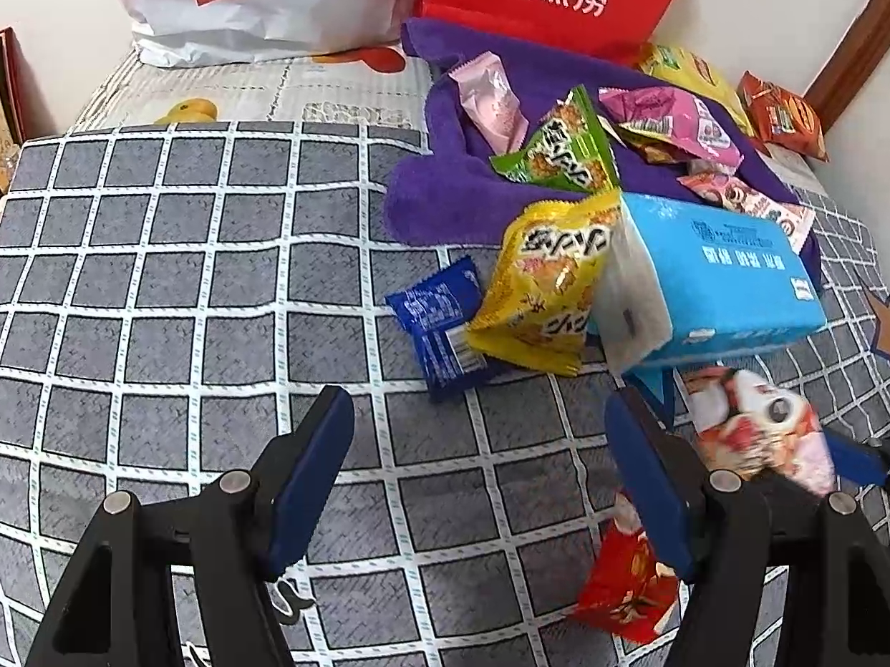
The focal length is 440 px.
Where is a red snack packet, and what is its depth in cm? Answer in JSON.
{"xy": [628, 597], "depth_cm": 13.6}
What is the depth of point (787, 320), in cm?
21.4
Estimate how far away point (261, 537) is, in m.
0.061
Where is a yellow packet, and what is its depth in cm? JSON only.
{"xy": [532, 317], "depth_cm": 18.2}
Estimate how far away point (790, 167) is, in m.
0.507
